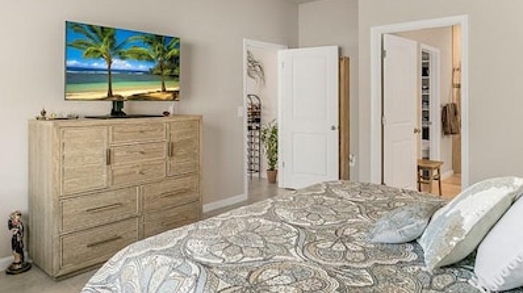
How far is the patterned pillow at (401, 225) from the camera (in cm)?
153.9
